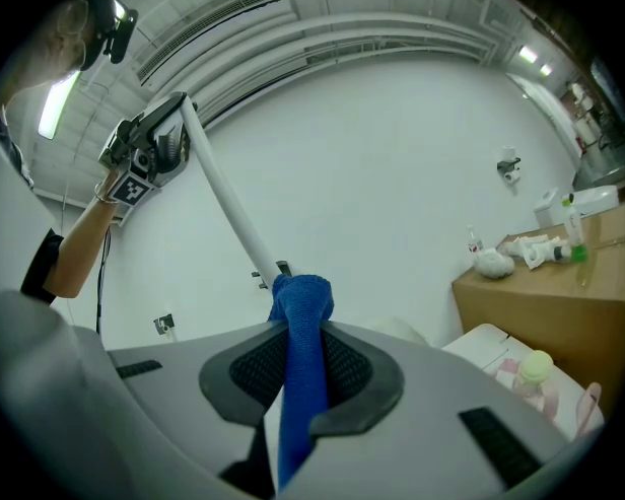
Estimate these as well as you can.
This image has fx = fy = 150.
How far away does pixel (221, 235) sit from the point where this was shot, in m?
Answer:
Approx. 0.906m.
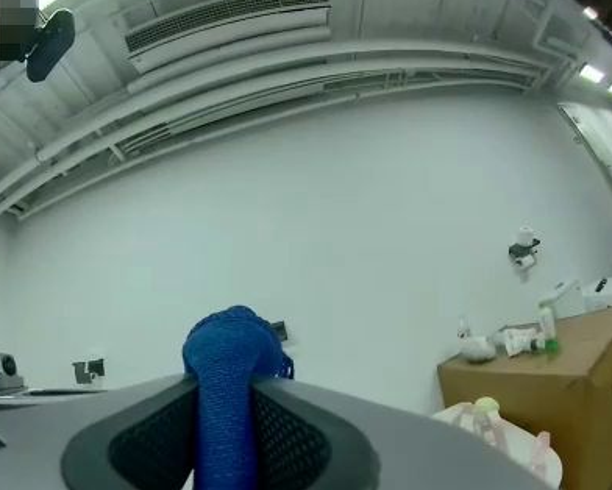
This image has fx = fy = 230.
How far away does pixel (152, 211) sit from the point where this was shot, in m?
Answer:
Approx. 1.386m.
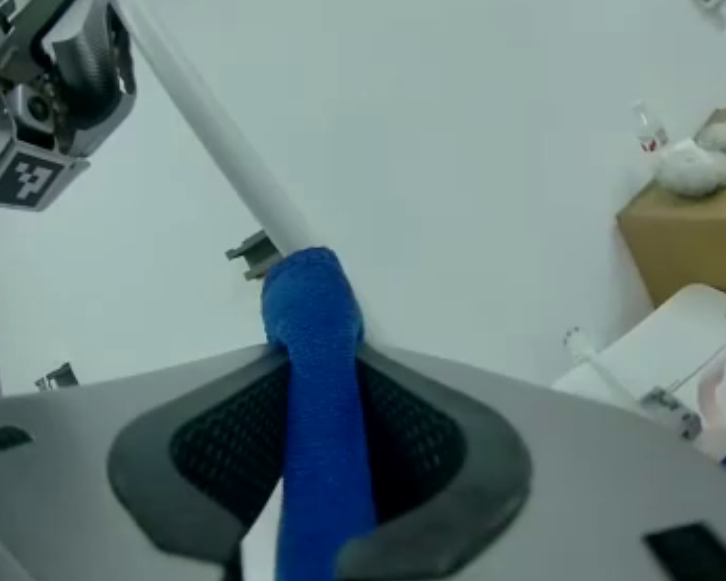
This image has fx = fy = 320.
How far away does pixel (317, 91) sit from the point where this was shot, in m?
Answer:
Approx. 0.717m.
